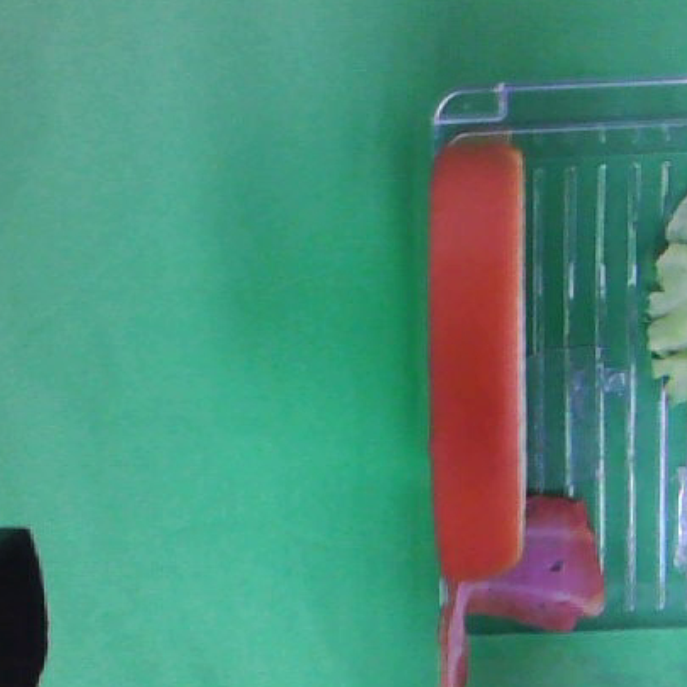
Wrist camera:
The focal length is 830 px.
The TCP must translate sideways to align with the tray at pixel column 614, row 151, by nine centimetres right.
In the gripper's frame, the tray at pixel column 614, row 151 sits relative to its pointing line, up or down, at four centimetres up.
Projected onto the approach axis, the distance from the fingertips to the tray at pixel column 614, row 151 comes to twenty centimetres.
